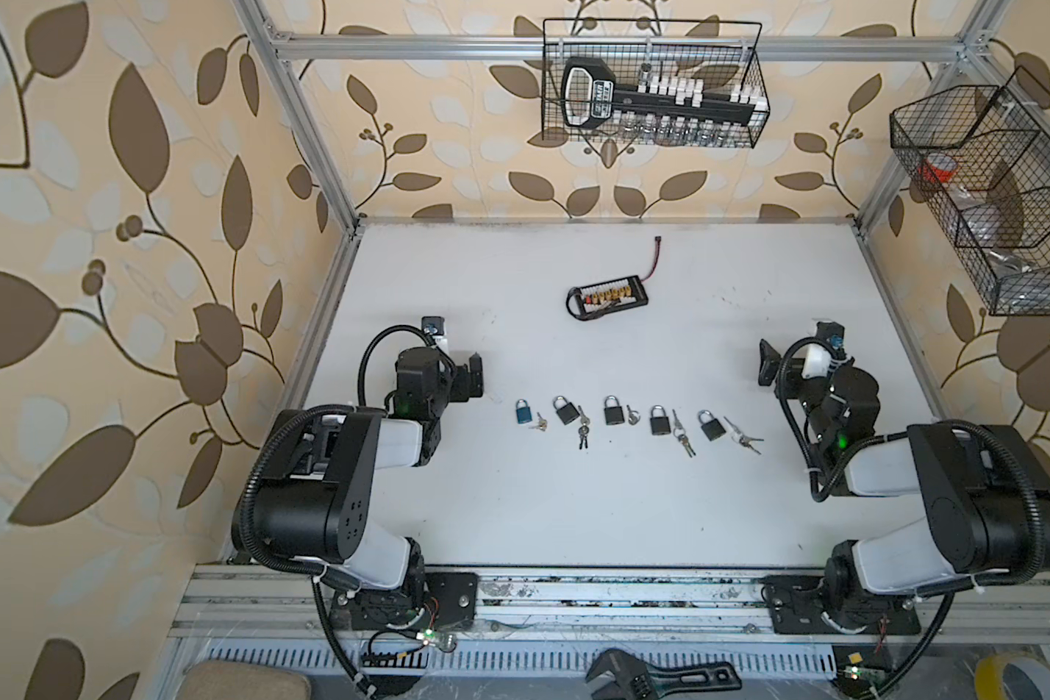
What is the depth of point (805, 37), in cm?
93.5
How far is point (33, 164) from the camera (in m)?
0.55
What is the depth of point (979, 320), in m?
0.93
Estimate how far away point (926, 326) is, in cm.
105.9
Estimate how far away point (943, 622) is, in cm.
70.2
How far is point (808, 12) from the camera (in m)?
0.91
